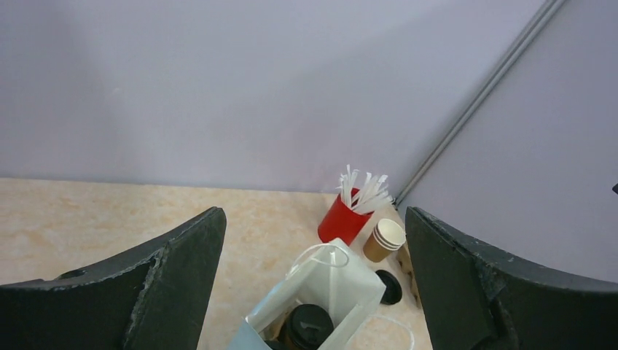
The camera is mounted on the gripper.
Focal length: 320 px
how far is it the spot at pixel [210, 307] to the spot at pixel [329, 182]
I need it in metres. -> Around 0.543 m
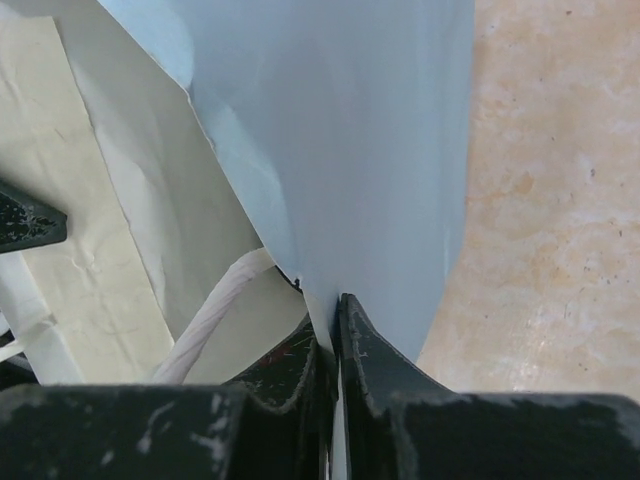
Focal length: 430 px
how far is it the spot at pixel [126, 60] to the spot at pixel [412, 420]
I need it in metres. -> Around 0.200 m
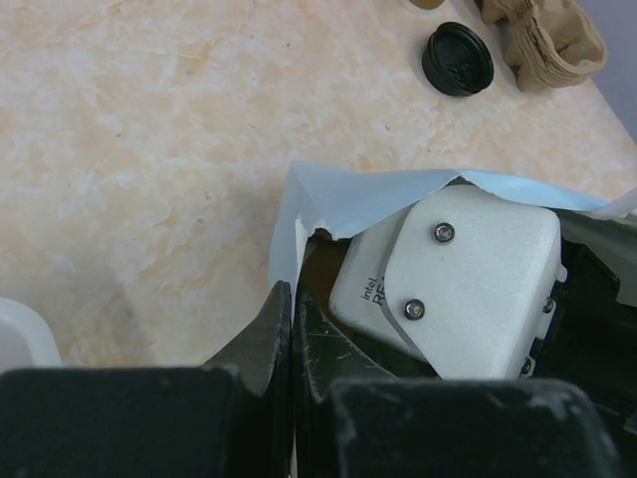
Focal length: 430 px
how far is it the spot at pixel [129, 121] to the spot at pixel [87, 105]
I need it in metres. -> Around 0.040 m
